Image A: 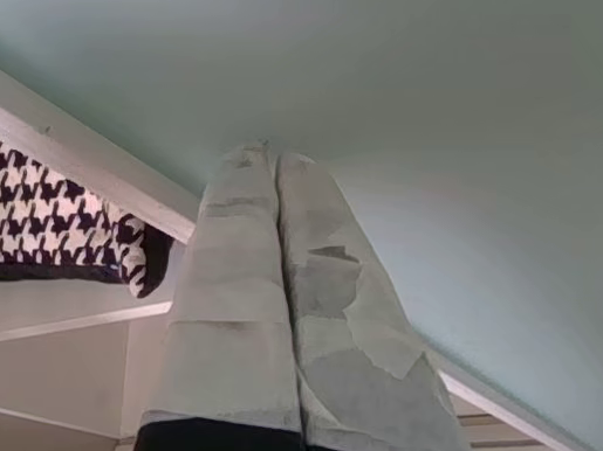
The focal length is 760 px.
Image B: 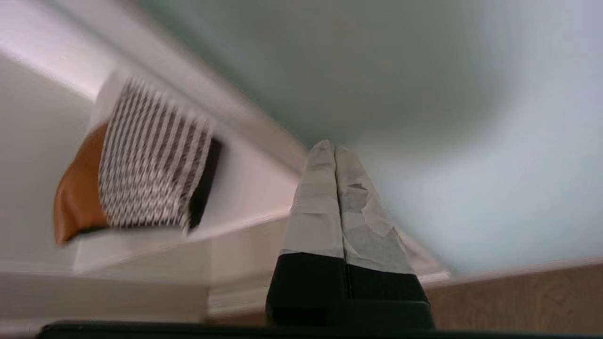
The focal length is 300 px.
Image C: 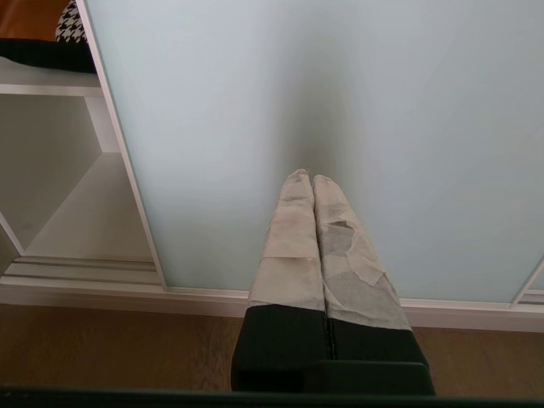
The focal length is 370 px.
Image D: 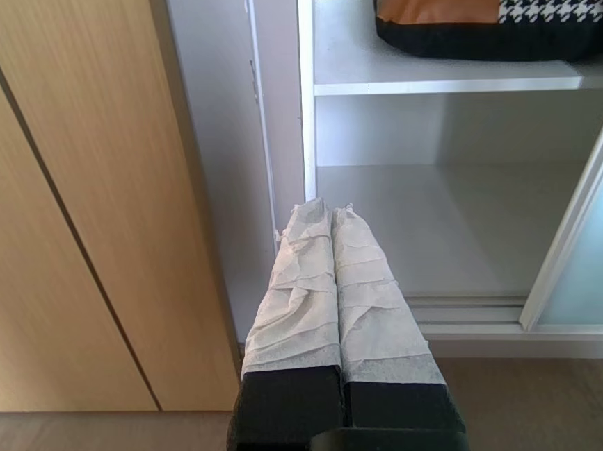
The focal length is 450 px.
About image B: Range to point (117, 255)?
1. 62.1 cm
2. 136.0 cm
1
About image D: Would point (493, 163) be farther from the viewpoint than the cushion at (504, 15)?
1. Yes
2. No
1
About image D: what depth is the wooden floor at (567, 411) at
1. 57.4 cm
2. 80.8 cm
2
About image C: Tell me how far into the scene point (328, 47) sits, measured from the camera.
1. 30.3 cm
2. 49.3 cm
2
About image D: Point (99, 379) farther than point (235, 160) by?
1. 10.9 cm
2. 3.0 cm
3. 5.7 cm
1
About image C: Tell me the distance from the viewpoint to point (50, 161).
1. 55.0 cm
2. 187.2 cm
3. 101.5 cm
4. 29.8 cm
3
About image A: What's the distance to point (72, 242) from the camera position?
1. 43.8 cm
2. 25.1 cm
1
